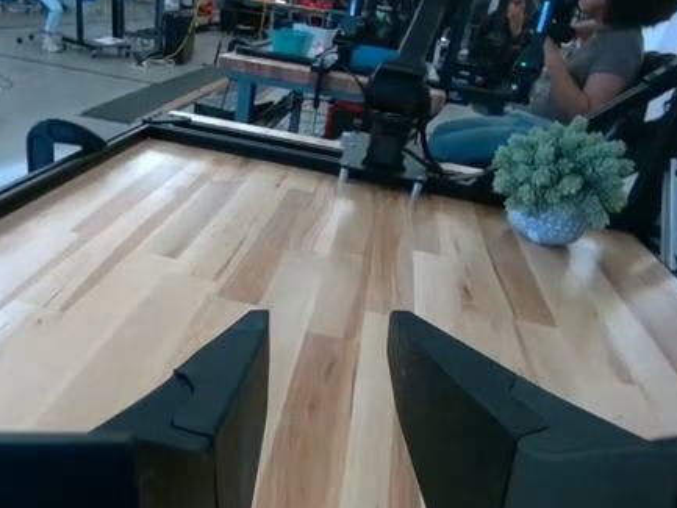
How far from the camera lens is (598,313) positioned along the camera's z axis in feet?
1.706

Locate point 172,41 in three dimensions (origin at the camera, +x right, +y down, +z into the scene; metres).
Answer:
(-1.660, -2.124, 4.880)

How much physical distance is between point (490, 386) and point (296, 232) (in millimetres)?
489

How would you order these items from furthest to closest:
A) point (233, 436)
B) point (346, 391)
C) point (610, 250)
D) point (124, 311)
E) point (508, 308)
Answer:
point (610, 250) > point (508, 308) > point (124, 311) > point (346, 391) > point (233, 436)

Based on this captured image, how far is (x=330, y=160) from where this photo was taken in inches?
29.89

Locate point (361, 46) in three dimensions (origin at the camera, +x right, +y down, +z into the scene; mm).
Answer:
(83, -785, 1914)

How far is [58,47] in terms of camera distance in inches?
196.83

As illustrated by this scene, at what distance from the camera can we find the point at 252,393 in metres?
0.075

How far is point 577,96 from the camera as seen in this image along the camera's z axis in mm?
1775

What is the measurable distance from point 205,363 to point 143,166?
638mm

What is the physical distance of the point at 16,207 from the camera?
0.486 metres

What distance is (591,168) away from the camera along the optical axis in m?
0.586

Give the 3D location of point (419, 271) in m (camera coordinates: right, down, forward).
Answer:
(0.081, 0.018, 0.531)

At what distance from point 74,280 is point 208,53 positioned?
210.26 inches

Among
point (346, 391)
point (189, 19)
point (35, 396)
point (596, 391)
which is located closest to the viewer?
point (35, 396)

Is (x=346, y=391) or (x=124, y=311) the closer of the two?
(x=346, y=391)

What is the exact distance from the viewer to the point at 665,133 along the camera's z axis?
26.72 inches

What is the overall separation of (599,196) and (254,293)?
412mm

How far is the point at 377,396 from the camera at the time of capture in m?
0.352

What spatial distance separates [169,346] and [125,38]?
5538 mm

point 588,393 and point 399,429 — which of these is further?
point 588,393

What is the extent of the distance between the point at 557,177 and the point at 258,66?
1366 millimetres

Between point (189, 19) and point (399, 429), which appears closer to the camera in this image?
point (399, 429)
